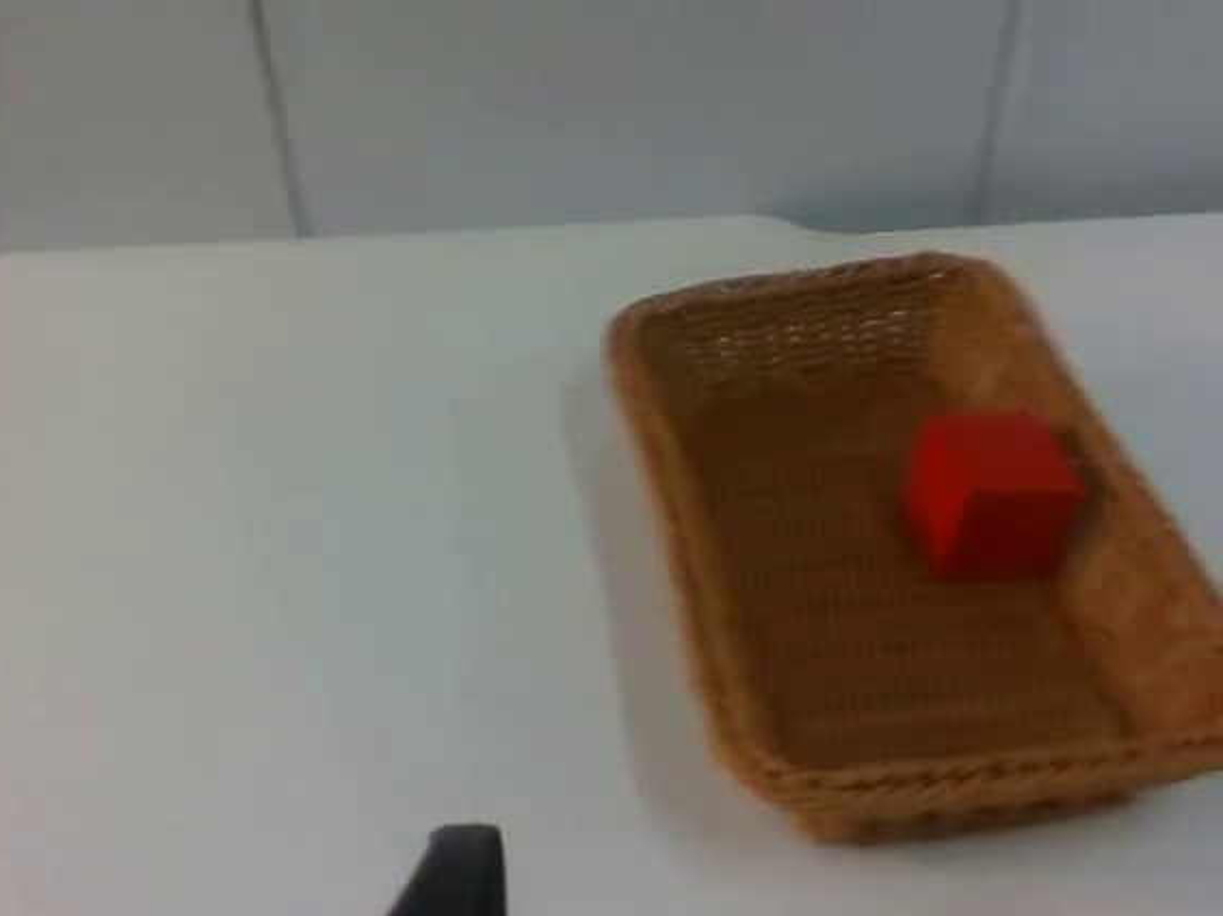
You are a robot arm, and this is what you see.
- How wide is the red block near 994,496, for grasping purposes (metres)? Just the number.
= 0.076
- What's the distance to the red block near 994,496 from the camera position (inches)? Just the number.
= 20.7
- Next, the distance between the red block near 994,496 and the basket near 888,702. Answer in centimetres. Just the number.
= 9.2
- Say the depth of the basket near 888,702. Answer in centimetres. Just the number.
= 51.8
